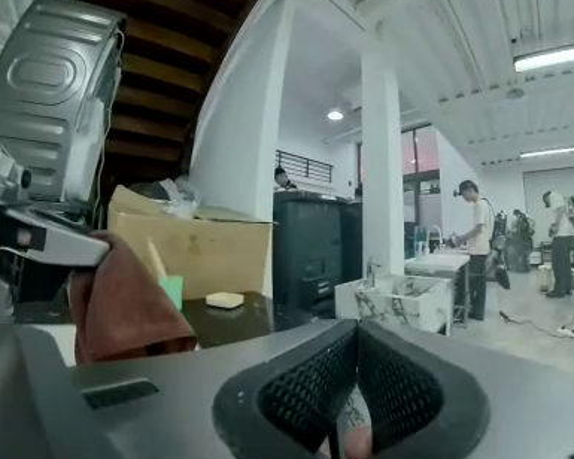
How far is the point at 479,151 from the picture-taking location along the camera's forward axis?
11.729 ft

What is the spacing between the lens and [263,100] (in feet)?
3.907

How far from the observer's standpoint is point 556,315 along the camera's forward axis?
1361 millimetres

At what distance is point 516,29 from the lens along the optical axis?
0.886 metres

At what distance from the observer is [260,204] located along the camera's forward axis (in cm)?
116.8

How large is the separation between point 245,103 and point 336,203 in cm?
93.6

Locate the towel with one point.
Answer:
(120, 301)

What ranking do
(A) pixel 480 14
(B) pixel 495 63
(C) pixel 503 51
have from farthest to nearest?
(B) pixel 495 63
(C) pixel 503 51
(A) pixel 480 14

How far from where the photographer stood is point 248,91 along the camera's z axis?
1407 mm

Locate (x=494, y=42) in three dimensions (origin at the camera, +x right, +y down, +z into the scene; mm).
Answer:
(1944, -1931, 1169)

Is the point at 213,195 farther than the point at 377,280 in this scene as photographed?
Yes

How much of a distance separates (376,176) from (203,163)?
160.8 centimetres

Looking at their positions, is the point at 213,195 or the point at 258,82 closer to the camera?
the point at 258,82

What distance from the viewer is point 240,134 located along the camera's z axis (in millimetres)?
1406

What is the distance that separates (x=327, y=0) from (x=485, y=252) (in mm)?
2722

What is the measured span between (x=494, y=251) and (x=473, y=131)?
2.973 meters

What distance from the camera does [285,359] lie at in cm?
7.2

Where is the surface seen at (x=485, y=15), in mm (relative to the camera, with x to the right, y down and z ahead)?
(1585, -1927, 944)
